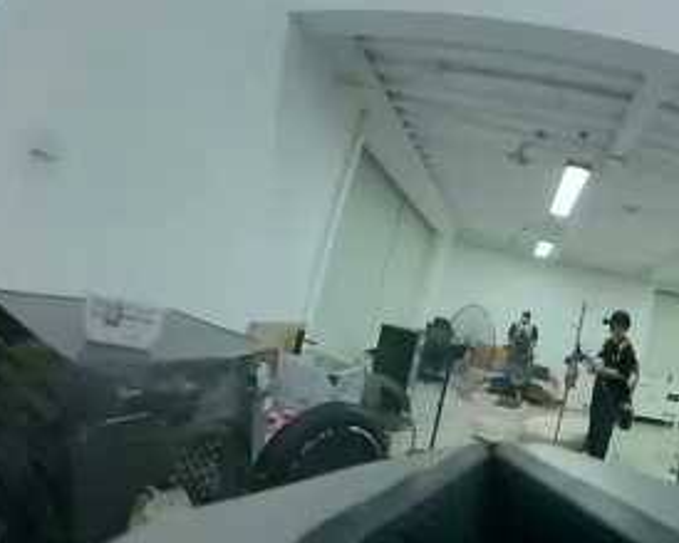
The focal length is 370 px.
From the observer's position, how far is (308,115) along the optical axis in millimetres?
2309

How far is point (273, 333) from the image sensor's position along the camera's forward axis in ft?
8.11

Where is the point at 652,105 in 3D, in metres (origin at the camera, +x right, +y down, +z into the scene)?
(1.660, -0.971, 1.468)

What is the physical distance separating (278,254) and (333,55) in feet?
4.30

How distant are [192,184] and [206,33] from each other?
0.64 meters

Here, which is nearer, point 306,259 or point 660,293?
point 306,259

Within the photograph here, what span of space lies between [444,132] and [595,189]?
1.66m

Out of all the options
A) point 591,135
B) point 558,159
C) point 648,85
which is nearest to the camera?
point 648,85

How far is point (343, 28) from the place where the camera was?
74.39 inches

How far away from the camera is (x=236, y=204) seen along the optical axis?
198.8 cm

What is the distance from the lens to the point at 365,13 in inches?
67.09

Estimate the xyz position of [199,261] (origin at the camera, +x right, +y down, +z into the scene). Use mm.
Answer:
(-665, -45, 1863)

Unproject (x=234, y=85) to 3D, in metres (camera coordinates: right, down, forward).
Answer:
(-0.531, -0.849, 1.736)

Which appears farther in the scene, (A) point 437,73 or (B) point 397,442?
(B) point 397,442

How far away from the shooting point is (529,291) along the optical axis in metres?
5.31

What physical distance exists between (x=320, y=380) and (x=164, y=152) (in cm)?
145.2

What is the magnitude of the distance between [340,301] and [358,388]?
120.4 cm

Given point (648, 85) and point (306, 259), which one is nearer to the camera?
point (648, 85)

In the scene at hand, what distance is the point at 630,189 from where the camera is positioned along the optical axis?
2775mm

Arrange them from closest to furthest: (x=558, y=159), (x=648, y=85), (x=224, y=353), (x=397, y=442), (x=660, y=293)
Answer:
(x=224, y=353)
(x=648, y=85)
(x=558, y=159)
(x=397, y=442)
(x=660, y=293)

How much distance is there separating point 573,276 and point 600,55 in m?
4.65

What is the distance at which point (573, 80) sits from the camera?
71.14 inches

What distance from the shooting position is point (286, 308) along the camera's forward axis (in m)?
2.62
